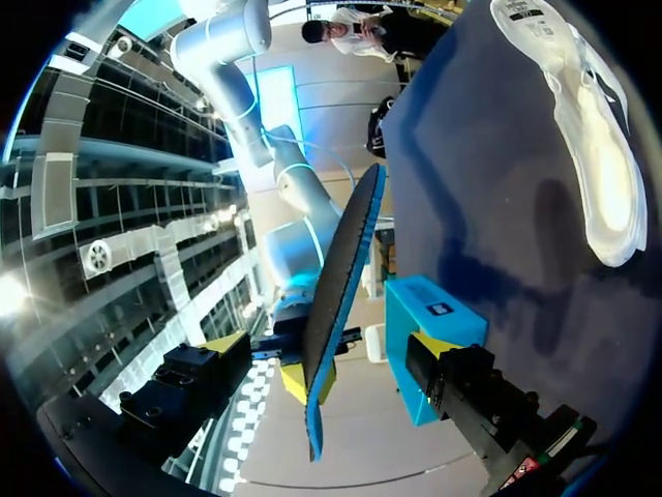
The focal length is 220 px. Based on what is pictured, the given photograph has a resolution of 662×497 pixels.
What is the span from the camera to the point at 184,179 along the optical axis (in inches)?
183.41

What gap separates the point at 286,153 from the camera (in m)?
0.511

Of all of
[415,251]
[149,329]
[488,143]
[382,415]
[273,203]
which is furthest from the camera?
[149,329]

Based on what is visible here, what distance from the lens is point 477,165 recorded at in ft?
1.103

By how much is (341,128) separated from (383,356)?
2454mm

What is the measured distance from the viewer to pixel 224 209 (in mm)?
6210

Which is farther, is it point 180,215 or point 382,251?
point 180,215

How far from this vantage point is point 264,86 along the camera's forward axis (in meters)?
1.293

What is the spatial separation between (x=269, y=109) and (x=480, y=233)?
1763mm

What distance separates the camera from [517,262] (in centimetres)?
26.5

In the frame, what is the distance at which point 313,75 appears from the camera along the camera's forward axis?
1.639 meters

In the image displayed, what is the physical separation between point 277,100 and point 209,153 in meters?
5.227

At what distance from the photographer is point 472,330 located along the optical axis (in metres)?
0.350

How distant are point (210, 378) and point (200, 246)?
606.2 cm

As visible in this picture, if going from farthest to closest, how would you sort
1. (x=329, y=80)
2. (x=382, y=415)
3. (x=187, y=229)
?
1. (x=187, y=229)
2. (x=329, y=80)
3. (x=382, y=415)

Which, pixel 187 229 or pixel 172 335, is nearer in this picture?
pixel 172 335

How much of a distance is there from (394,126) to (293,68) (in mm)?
1172

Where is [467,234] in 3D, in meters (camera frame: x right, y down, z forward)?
(0.309, -0.043, 0.421)

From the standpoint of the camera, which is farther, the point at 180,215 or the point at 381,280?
the point at 180,215

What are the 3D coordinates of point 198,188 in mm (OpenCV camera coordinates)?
(-3657, -1805, 5130)

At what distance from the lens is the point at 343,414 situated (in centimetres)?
157.6

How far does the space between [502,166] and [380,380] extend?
7.387ft

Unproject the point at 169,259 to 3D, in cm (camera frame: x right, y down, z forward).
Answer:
(-344.3, 12.1, 379.5)
